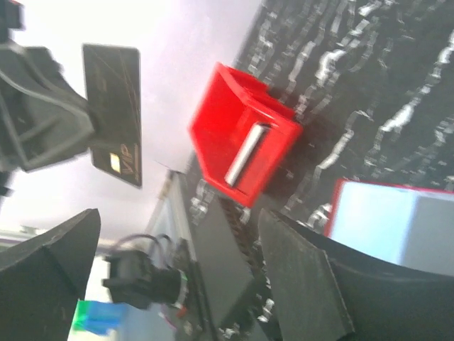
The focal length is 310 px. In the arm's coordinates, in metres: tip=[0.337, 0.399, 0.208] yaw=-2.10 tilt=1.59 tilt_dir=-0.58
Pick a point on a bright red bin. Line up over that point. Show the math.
Bright red bin: pixel (218, 117)
Going straight down, the gripper lands at: (433, 277)
Offset right in the image ≈ -0.142 m
Offset up in the image ≈ 0.326 m
Image right, in the arm's axes = (cos(yaw), sin(yaw)) = (cos(-2.10), sin(-2.10)) = (-0.505, -0.863)
Image up, in the arm's axes = (-sin(yaw), cos(yaw)) = (0.863, -0.505)
Move = offset right * image right + offset up * image up = -0.142 * (-0.505, -0.863) + 0.326 * (0.863, -0.505) = (0.353, -0.042) m
Target = tip + move = (0.337, 0.399) + (0.353, -0.042) = (0.690, 0.357) m
Distance to move = sqrt(0.353^2 + (-0.042)^2) = 0.355 m
Already lined up (within 0.02 m)? 0.355 >= 0.02, so no
